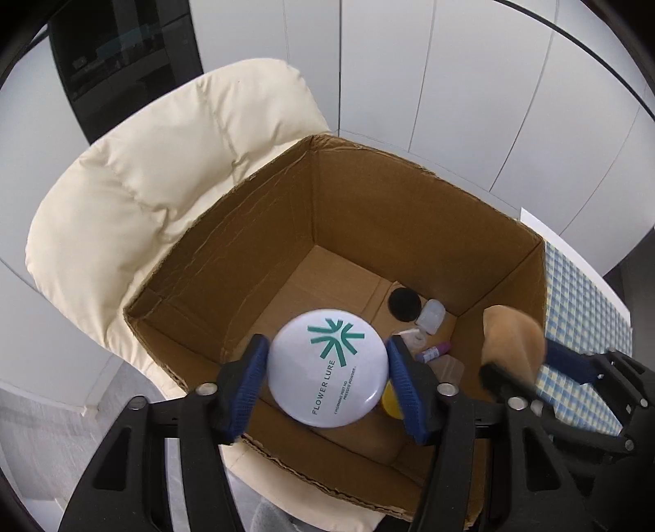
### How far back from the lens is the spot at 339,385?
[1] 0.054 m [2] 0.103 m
[2]

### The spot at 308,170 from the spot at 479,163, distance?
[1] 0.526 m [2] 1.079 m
[2]

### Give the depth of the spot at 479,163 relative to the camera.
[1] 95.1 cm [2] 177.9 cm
[1]

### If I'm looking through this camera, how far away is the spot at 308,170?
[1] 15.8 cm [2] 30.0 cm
[2]

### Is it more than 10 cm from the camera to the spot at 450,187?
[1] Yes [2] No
[1]

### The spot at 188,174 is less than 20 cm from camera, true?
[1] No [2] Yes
[1]

